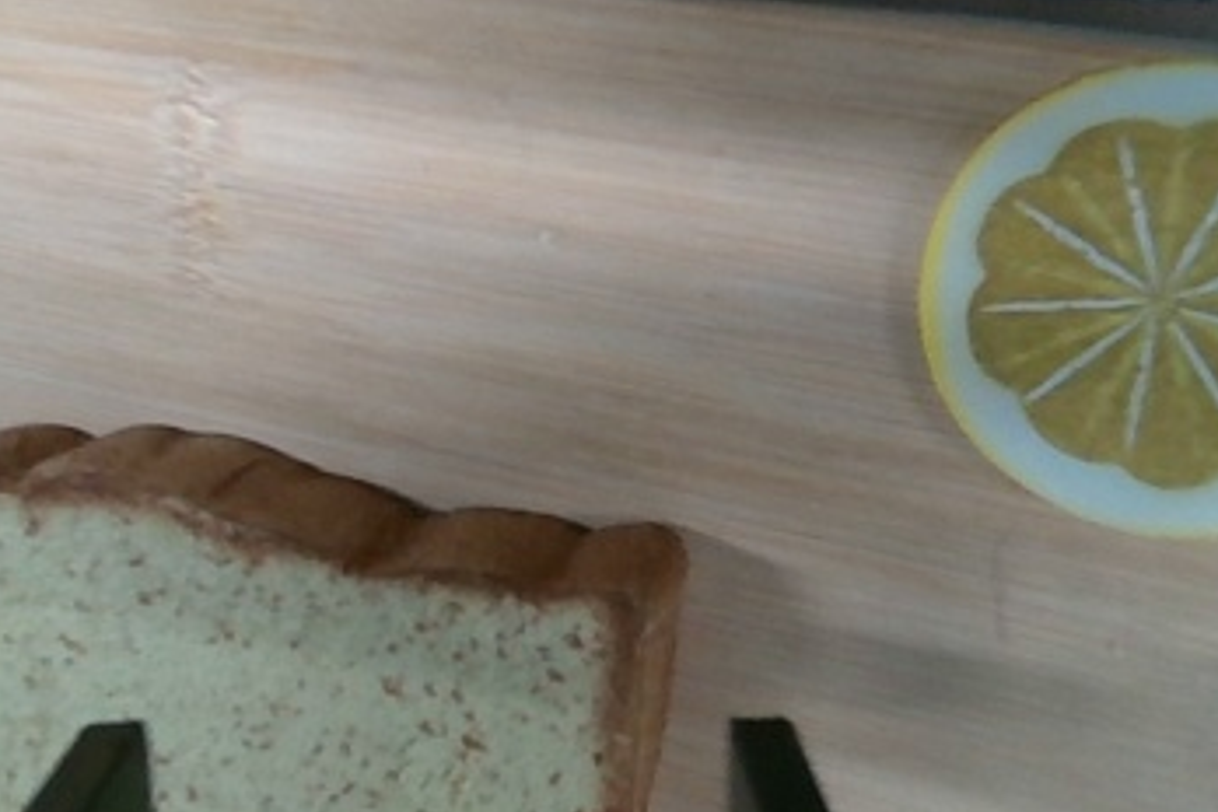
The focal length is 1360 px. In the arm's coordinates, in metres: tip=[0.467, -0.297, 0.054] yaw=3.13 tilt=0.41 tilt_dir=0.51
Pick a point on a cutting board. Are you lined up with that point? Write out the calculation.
Cutting board: pixel (456, 232)
Where the gripper would land: (525, 636)
Error right in the picture ≈ -0.016 m
Error up in the picture ≈ 0.054 m
Picture right, in the arm's axes = (cos(yaw), sin(yaw)) = (cos(3.13), sin(3.13)) = (-1.000, 0.012)
Picture up, in the arm's axes = (-sin(yaw), cos(yaw)) = (-0.012, -1.000)
Move = error right × picture right + error up × picture up = -0.016 × (-1.000, 0.012) + 0.054 × (-0.012, -1.000) = (0.015, -0.054) m
Target = tip + move = (0.467, -0.297) + (0.015, -0.054) = (0.482, -0.351) m
Length of the move = √(0.015² + (-0.054)²) = 0.056 m
Lined up (within 0.02 m)? 0.056 ≥ 0.02, so no
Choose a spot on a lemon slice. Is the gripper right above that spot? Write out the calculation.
Lemon slice: pixel (1195, 285)
Where the gripper would land: (525, 636)
Error right in the picture ≈ 0.079 m
Error up in the picture ≈ 0.057 m
Picture right, in the arm's axes = (cos(yaw), sin(yaw)) = (cos(3.13), sin(3.13)) = (-1.000, 0.012)
Picture up, in the arm's axes = (-sin(yaw), cos(yaw)) = (-0.012, -1.000)
Move = error right × picture right + error up × picture up = 0.079 × (-1.000, 0.012) + 0.057 × (-0.012, -1.000) = (-0.080, -0.056) m
Target = tip + move = (0.467, -0.297) + (-0.080, -0.056) = (0.387, -0.353) m
Length of the move = √((-0.080)² + (-0.056)²) = 0.098 m
Lined up (within 0.02 m)? 0.098 ≥ 0.02, so no
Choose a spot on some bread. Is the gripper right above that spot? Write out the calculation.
Bread: pixel (400, 705)
Where the gripper would land: (525, 636)
Error right in the picture ≈ -0.020 m
Error up in the picture ≈ -0.016 m
Picture right, in the arm's axes = (cos(yaw), sin(yaw)) = (cos(3.13), sin(3.13)) = (-1.000, 0.012)
Picture up, in the arm's axes = (-sin(yaw), cos(yaw)) = (-0.012, -1.000)
Move = error right × picture right + error up × picture up = -0.020 × (-1.000, 0.012) + (-0.016) × (-0.012, -1.000) = (0.020, 0.016) m
Target = tip + move = (0.467, -0.297) + (0.020, 0.016) = (0.487, -0.281) m
Length of the move = √(0.020² + 0.016²) = 0.026 m
Lined up (within 0.02 m)? 0.026 ≥ 0.02, so no
